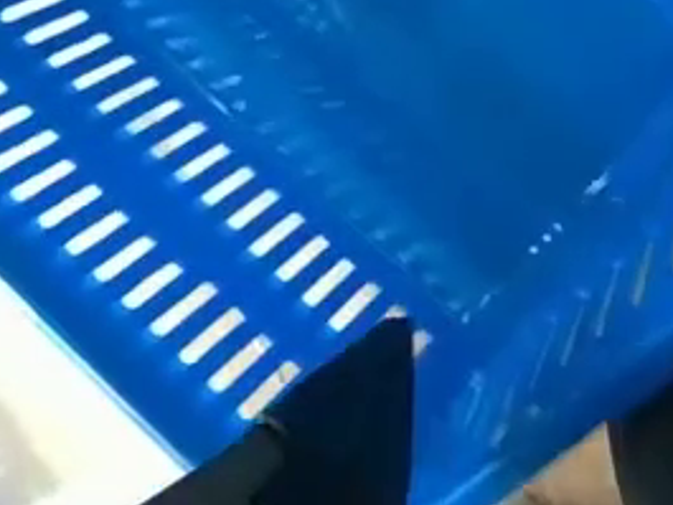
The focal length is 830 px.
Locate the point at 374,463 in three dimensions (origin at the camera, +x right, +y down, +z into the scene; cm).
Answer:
(0.4, 1.9, 7.5)

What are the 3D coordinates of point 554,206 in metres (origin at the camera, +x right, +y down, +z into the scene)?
(0.040, -0.008, 0.146)

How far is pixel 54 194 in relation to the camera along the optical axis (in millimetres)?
159

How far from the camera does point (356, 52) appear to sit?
0.154 metres

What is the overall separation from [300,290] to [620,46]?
0.076 m

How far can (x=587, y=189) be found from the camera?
0.458 ft

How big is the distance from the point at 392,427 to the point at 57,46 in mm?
120

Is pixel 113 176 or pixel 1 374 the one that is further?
pixel 1 374

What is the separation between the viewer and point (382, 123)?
6.21 inches

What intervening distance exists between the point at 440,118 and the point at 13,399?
0.222 meters

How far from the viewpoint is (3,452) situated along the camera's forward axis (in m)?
0.340

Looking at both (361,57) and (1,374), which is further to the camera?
(1,374)

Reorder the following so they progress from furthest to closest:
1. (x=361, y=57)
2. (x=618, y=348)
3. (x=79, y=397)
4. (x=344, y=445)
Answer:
(x=79, y=397), (x=361, y=57), (x=618, y=348), (x=344, y=445)

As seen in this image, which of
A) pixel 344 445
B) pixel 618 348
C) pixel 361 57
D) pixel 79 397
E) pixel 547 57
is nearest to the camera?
pixel 344 445

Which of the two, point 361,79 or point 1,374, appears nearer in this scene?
point 361,79

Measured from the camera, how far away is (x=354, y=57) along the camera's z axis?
15.5 centimetres

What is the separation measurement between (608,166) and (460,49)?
1.29 inches

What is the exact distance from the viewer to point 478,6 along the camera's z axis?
135 mm

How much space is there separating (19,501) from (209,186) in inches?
9.48

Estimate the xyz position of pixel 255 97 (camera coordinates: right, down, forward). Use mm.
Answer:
(-16, -31, 169)

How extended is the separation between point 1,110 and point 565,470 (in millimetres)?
134

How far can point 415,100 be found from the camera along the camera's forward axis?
151 millimetres

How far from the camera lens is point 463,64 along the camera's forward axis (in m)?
0.142
